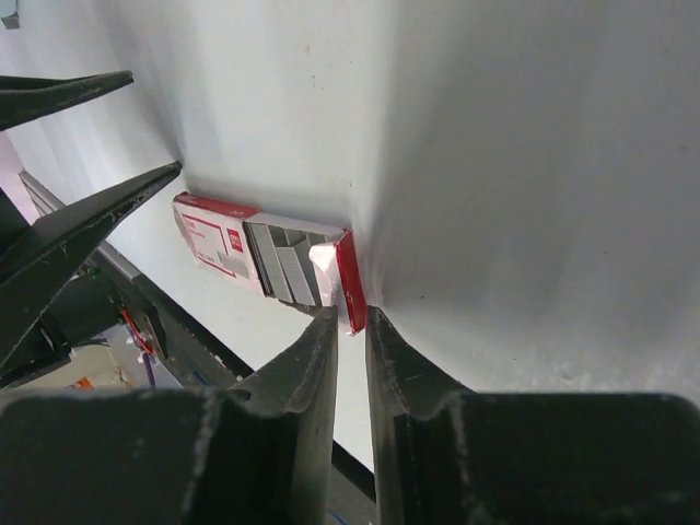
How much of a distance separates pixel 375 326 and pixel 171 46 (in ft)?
0.472

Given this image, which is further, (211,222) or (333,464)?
(333,464)

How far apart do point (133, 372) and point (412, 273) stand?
694 mm

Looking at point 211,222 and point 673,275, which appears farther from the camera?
point 211,222

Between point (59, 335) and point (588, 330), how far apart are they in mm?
466

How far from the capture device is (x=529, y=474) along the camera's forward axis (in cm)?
3.0

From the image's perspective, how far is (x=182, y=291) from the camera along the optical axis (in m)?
0.318

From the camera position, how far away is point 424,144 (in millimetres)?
106

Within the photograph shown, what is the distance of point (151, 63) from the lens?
19.1 cm

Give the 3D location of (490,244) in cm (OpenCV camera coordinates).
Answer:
(3.4, -0.5, 10.6)

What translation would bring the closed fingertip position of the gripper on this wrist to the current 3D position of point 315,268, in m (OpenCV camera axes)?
(-0.013, -0.016, 0.001)

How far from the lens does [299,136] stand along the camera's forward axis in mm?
140

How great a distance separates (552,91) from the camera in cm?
8.0

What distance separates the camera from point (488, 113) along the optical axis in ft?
0.299

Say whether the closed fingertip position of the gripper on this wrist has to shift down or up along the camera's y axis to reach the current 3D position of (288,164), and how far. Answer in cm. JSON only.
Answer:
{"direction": "up", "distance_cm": 5.3}

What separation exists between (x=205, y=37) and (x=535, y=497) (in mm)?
172

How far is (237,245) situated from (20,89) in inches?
4.30

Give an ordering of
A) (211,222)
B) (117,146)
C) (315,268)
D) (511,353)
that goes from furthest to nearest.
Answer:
(117,146) → (211,222) → (315,268) → (511,353)

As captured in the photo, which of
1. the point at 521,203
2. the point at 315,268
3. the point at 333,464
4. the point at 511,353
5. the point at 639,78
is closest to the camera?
the point at 639,78

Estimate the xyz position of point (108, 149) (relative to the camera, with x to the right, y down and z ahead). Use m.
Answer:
(-0.169, -0.080, 0.291)

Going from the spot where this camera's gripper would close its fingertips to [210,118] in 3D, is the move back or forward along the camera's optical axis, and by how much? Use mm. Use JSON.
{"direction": "forward", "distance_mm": 26}

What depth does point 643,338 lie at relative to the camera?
88mm

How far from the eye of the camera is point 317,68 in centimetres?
12.1

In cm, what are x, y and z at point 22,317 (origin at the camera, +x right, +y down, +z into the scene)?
(-12.7, 2.0, 16.2)

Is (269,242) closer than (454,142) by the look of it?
No

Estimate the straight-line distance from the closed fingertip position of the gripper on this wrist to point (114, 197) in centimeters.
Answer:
12.6

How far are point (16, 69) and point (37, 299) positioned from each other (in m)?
0.337
